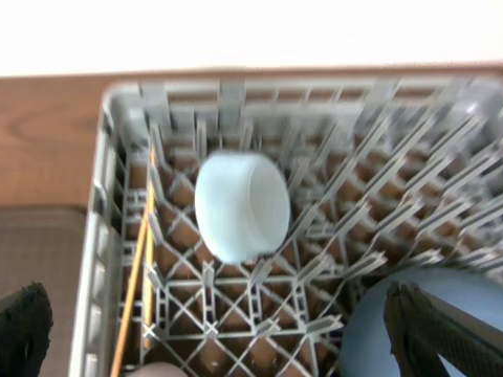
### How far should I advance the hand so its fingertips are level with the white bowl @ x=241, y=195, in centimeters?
20.3 cm.

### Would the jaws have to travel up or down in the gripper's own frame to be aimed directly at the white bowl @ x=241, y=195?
Down.

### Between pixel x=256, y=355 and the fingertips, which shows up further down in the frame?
Pixel x=256, y=355.

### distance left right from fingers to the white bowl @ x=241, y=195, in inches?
Right 1.1 in.

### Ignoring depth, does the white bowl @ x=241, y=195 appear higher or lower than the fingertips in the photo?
Higher.

